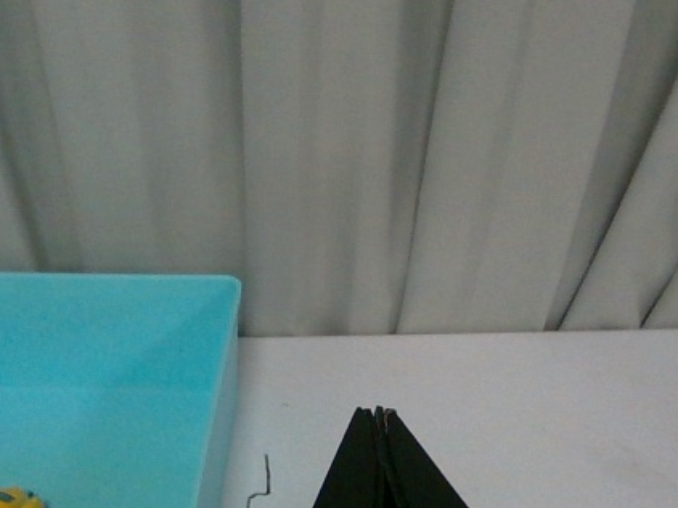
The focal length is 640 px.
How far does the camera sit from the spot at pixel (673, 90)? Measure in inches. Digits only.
16.9
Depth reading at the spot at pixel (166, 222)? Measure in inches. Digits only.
18.4
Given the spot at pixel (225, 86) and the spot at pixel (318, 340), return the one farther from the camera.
spot at pixel (318, 340)
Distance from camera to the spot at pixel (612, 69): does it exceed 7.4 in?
yes
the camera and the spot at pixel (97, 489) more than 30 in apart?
no
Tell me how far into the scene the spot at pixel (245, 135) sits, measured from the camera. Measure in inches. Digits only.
16.8
